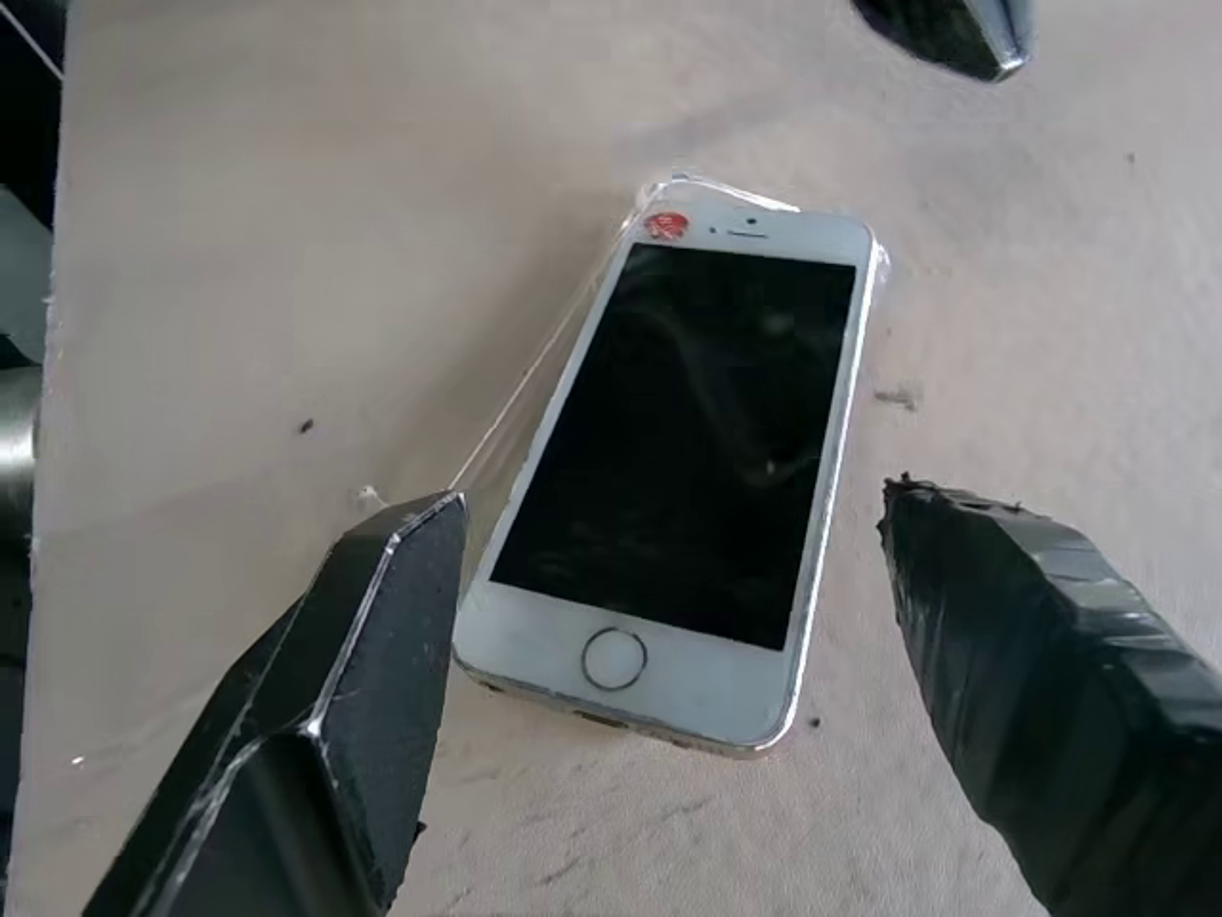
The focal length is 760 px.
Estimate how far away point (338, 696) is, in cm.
6.2
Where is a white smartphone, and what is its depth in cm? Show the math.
Pixel: (682, 478)
Opposite edges: (540, 422), (834, 499)
Size in pixels = √((834 - 540)² + (499 - 422)²) = 304 px
True size ≈ 5.7 cm
Distance from the camera = focal length · true size / size in pixels = 760 · 5.7 / 304 = 14.2 cm
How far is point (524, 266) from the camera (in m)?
0.186
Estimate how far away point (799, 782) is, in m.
0.131
